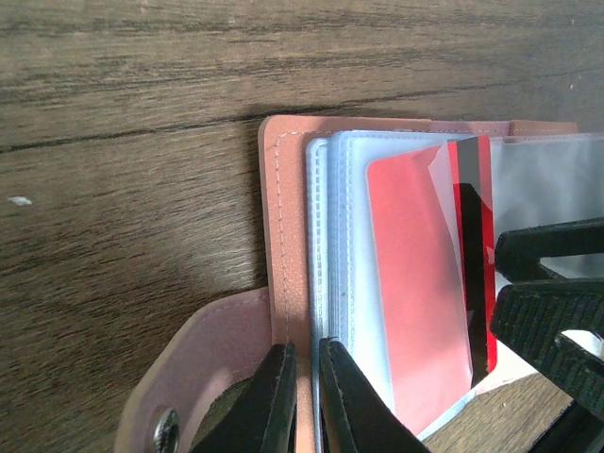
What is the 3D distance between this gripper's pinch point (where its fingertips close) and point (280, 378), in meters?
0.02

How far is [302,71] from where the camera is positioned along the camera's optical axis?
94 mm

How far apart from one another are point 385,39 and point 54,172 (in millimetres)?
92

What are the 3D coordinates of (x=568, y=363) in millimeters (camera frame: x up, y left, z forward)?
(-33, -64, 89)

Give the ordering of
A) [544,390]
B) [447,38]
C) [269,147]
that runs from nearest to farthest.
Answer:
[269,147] < [447,38] < [544,390]

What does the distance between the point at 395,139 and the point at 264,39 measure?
0.131ft

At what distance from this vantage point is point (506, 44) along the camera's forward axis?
13.9cm

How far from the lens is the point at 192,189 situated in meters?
0.08

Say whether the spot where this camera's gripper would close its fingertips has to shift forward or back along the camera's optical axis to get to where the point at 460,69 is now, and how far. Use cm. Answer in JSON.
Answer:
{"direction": "forward", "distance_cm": 3.1}

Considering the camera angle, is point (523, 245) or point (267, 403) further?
point (523, 245)

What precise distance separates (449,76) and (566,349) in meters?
0.09

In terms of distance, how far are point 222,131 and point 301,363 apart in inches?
2.42

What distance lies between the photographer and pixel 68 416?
0.242 feet

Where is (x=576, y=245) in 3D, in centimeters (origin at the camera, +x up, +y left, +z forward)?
(-0.5, -9.0, 12.2)

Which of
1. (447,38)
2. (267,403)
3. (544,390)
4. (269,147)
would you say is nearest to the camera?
(267,403)

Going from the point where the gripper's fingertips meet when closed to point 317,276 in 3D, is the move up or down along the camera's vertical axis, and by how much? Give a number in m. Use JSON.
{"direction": "up", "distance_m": 0.023}

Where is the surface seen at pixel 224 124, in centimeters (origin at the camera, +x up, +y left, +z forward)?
(2.4, 1.9, 8.5)

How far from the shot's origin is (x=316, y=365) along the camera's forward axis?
0.10 m

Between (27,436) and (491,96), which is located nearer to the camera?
(27,436)

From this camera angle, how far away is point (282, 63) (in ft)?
0.30

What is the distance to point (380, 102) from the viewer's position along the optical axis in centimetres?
10.9

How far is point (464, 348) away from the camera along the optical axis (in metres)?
0.12

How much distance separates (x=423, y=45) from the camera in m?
0.12

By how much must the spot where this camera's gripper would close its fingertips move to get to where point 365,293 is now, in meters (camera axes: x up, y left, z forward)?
(0.018, -0.015, 0.001)

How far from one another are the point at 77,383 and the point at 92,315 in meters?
0.01
